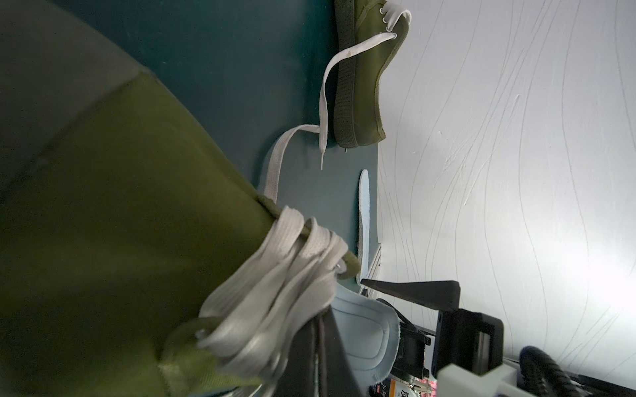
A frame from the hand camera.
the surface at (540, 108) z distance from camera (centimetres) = 50
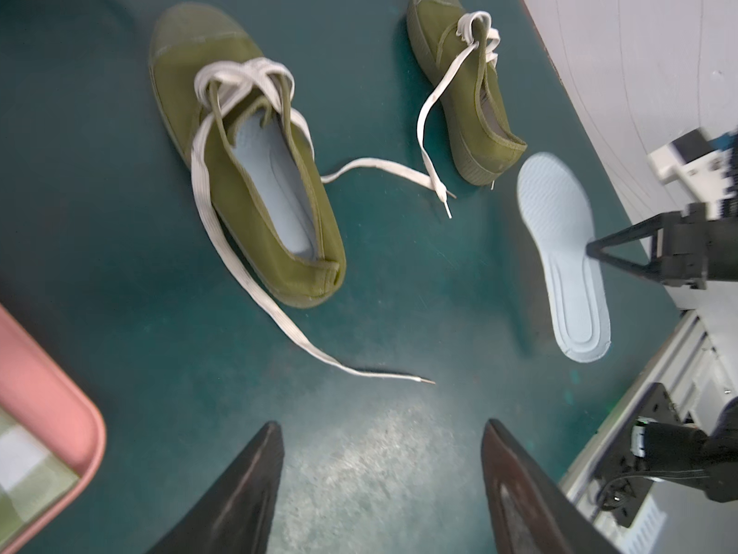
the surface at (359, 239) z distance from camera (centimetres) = 31
